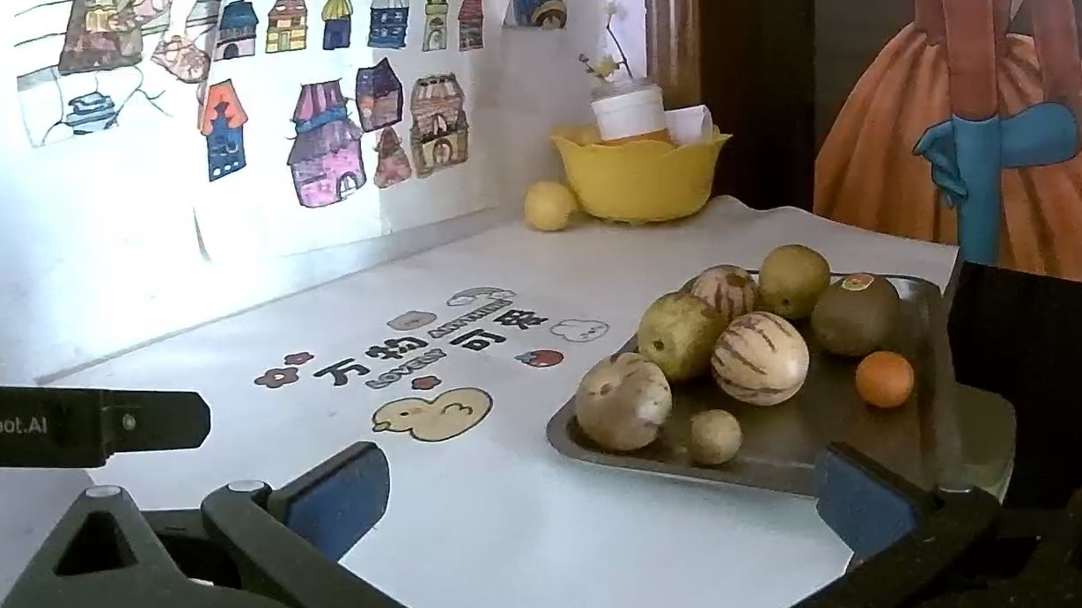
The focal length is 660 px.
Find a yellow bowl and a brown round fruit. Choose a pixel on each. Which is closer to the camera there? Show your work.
Yellow bowl: pixel (639, 181), depth ≈ 70.9 cm
Brown round fruit: pixel (761, 356), depth ≈ 34.0 cm
Comparison: 34.0 < 70.9
Answer: brown round fruit
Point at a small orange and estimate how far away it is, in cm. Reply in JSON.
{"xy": [884, 380], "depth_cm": 33.2}
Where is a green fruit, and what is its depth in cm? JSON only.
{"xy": [859, 312], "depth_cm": 38.7}
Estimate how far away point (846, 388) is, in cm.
36.9
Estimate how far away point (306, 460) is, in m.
0.316
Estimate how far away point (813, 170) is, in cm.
98.6
